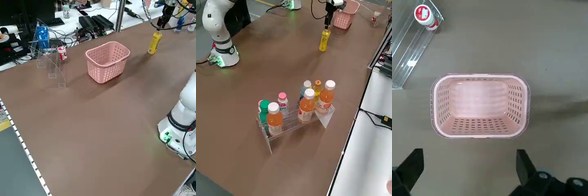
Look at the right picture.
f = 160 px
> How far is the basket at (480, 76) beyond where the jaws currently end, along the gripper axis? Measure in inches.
13.1 in
